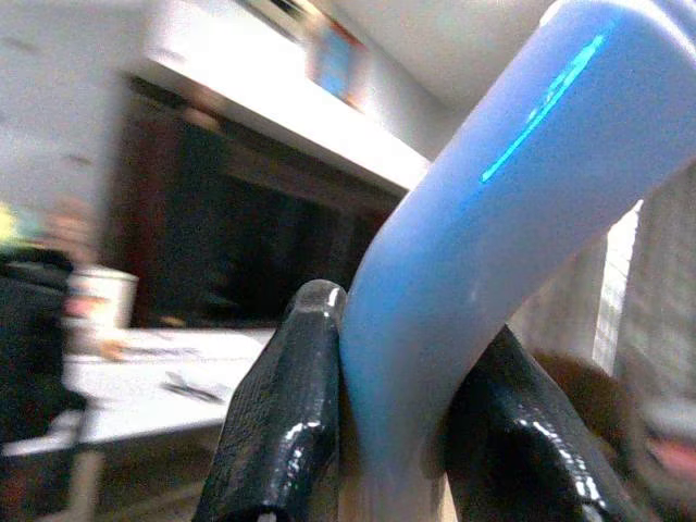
### From where this photo was taken, how far away is the surface at x=328, y=339?
Close to 6.5 centimetres.

### How far into the scene is the surface at x=458, y=360, counting from the camera?
I'd estimate 6.1 centimetres.

### Could you estimate how far the surface at x=395, y=406 is from the camera?
I'd estimate 6.4 centimetres.

### Let me check the distance from the surface at x=451, y=473 to the surface at x=328, y=339.
approx 2.7 centimetres

